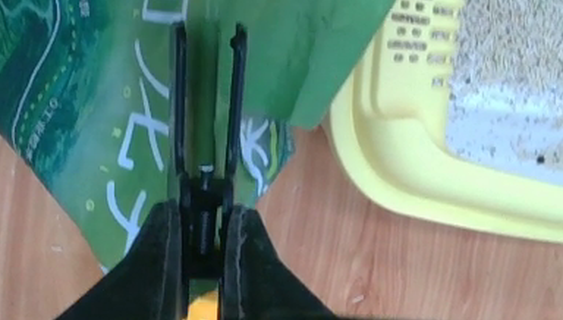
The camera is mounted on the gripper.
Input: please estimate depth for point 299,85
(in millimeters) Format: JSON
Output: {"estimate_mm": 198}
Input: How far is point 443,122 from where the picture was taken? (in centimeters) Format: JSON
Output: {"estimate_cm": 34}
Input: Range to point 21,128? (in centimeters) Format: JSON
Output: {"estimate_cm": 24}
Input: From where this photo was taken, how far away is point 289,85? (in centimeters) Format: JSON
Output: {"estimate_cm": 20}
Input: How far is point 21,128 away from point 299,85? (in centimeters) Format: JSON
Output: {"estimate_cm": 12}
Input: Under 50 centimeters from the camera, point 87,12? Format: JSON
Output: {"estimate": true}
